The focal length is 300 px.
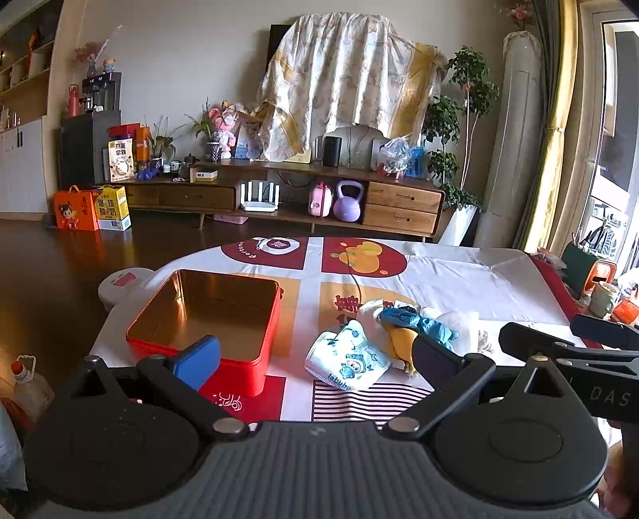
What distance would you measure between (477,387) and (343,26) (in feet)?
7.190

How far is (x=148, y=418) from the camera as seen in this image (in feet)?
0.173

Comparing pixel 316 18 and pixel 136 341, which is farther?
pixel 316 18

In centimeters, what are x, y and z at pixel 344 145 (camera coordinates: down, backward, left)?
(-87.7, -204.5, -20.5)

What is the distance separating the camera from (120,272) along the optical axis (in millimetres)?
1089

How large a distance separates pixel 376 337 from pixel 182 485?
41.5 cm

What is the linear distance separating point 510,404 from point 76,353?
1.376m

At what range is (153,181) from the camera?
1826 mm

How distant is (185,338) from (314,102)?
1834 mm

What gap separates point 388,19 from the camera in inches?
59.16

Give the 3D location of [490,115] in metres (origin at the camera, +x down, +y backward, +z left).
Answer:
(-1.082, -1.681, -1.249)

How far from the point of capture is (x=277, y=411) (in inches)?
12.80

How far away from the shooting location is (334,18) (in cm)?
152.0

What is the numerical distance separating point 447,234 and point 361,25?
62.85 inches

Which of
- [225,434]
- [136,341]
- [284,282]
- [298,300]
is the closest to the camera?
[225,434]

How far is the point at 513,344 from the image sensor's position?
0.457 ft

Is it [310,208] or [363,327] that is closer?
[363,327]

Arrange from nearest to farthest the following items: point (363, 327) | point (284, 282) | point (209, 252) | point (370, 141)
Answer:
1. point (363, 327)
2. point (284, 282)
3. point (209, 252)
4. point (370, 141)

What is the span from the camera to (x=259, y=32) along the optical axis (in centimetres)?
162.6

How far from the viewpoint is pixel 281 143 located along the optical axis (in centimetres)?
193.4

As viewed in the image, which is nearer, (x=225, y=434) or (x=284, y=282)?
(x=225, y=434)

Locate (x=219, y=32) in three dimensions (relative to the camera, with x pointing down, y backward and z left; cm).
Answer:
(-172.5, -161.4, 71.2)

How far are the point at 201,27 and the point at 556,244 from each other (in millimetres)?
2999
